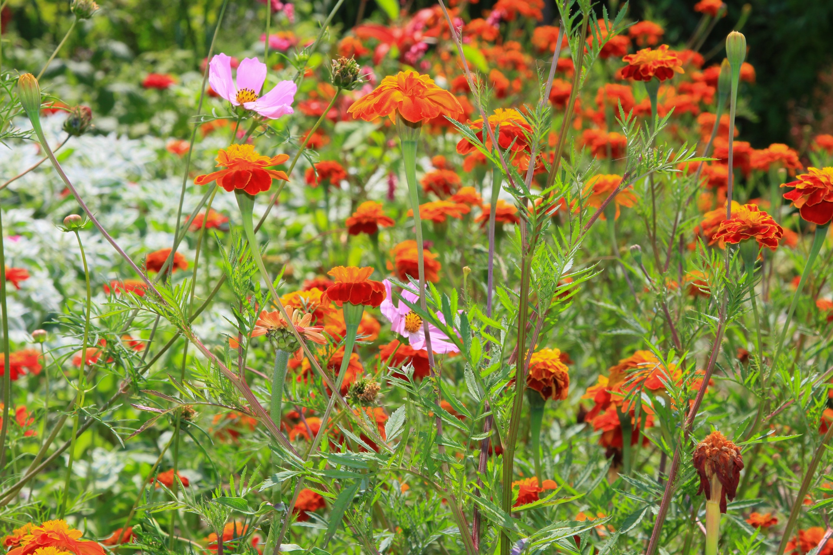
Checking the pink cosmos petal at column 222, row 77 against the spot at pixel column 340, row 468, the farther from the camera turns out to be the pink cosmos petal at column 222, row 77.
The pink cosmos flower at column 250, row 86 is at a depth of 57.8 centimeters.
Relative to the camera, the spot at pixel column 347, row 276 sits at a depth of 50.1 centimeters.
